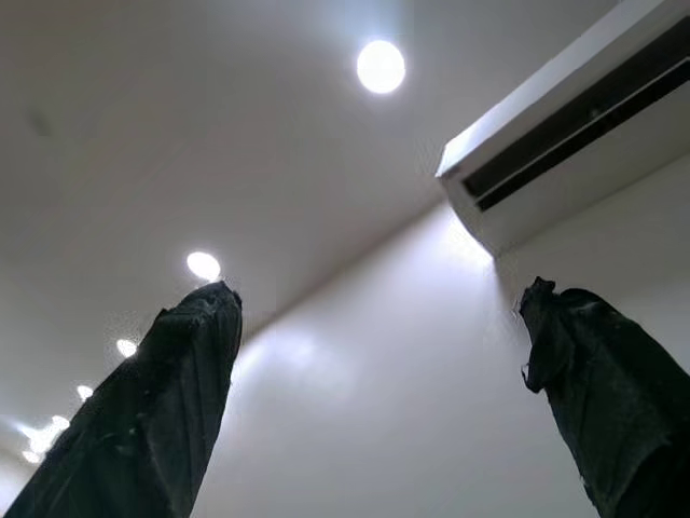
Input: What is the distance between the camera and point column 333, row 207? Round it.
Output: Looks like 35 inches.
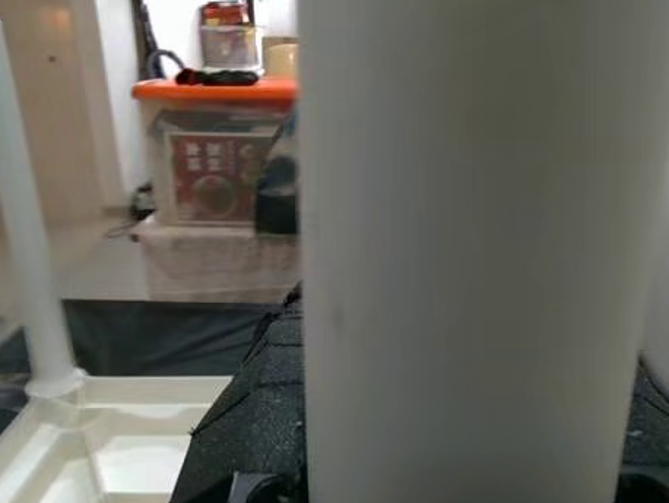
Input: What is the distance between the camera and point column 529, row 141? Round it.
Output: Looks like 2 inches.
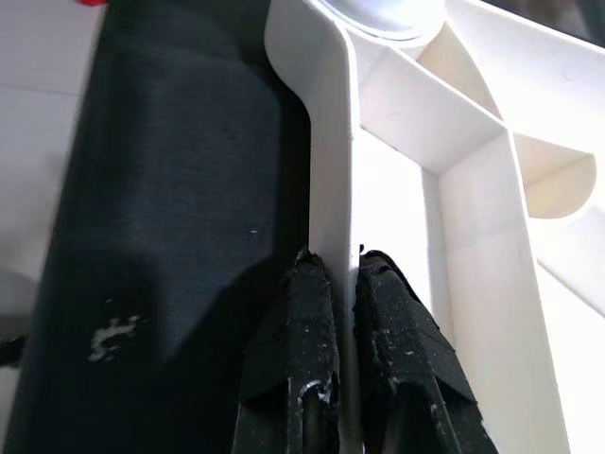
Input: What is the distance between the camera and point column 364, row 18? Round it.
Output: Looks like 5 inches.
